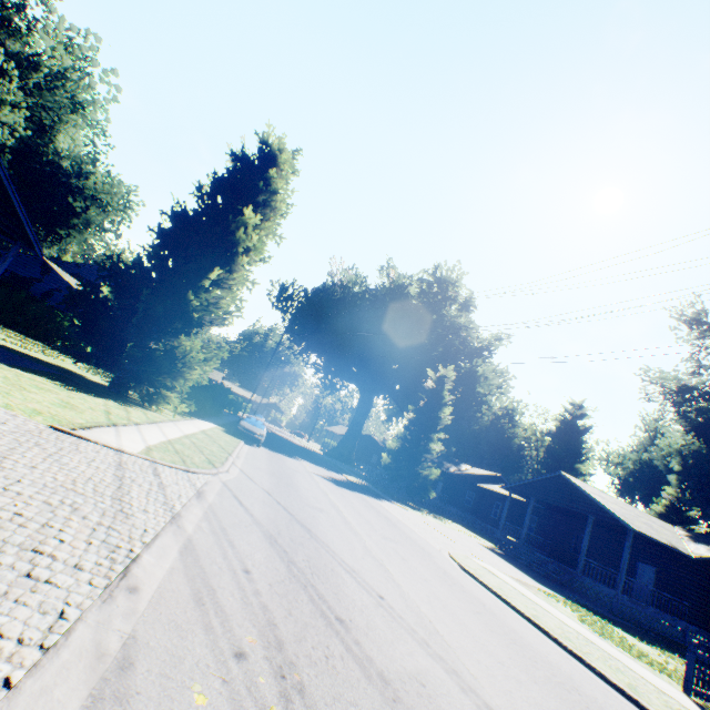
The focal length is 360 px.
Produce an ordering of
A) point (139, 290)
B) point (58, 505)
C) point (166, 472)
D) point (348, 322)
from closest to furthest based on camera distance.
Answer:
point (58, 505)
point (166, 472)
point (139, 290)
point (348, 322)

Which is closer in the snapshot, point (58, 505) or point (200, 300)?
point (58, 505)

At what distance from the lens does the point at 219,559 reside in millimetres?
4926

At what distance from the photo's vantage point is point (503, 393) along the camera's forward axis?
2153 inches

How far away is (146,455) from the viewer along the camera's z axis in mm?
8359

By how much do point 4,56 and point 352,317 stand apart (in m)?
41.6

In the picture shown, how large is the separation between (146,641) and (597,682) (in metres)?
8.62

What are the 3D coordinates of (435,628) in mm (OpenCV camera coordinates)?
(1353, 4601, 5973)

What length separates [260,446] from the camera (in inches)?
894

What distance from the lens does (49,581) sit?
120 inches

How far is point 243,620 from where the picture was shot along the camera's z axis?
12.5ft

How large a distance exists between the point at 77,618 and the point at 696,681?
13.7 metres

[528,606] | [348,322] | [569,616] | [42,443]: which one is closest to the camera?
[42,443]

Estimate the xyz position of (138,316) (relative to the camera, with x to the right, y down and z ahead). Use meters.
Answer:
(-10.51, -1.85, 17.20)

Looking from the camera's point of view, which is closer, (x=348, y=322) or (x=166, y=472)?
(x=166, y=472)

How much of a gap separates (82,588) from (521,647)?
7.83m

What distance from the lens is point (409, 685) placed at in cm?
400

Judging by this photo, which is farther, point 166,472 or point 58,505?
point 166,472

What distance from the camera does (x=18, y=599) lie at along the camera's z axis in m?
2.72

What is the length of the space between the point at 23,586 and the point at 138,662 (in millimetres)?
1150

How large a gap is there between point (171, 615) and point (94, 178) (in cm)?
3039

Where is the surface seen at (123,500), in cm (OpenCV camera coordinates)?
(-351, 222, 539)

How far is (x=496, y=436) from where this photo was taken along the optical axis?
64812 mm
